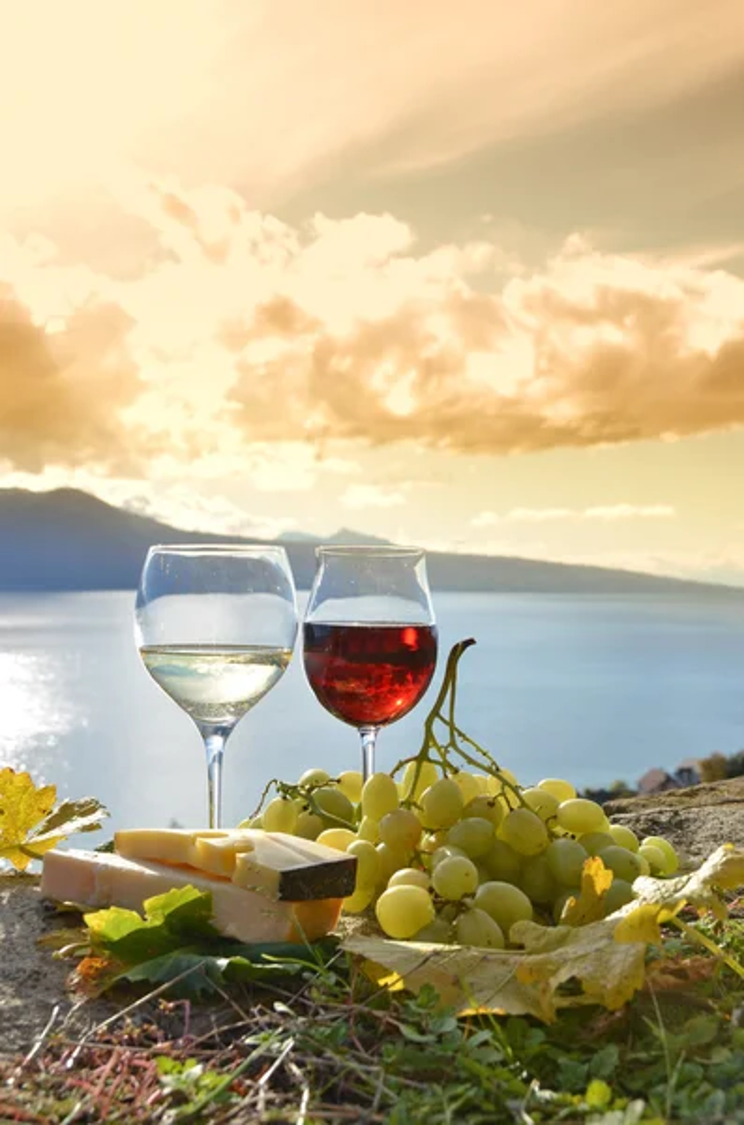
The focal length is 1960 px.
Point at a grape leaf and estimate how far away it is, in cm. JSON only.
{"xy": [184, 947], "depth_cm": 92.4}
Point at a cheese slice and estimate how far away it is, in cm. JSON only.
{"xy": [158, 880], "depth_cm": 97.5}
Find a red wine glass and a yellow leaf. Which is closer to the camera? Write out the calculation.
Red wine glass: pixel (370, 636), depth ≈ 110.8 cm
Yellow leaf: pixel (518, 970), depth ≈ 83.7 cm
Depths: 83.7 < 110.8
Closer: yellow leaf
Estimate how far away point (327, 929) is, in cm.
95.2
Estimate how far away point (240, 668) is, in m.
1.105
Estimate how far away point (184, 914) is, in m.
0.931
